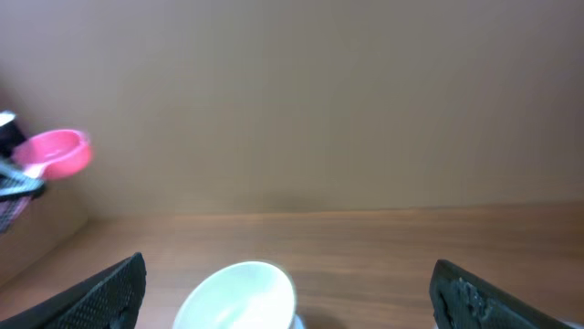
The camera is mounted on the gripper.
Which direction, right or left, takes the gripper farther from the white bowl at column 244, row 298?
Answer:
right
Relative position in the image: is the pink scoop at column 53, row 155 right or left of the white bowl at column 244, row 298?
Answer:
left
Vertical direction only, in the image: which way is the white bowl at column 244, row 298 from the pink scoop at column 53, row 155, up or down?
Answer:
down
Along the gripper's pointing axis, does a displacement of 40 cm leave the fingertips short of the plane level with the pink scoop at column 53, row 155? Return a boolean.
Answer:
False
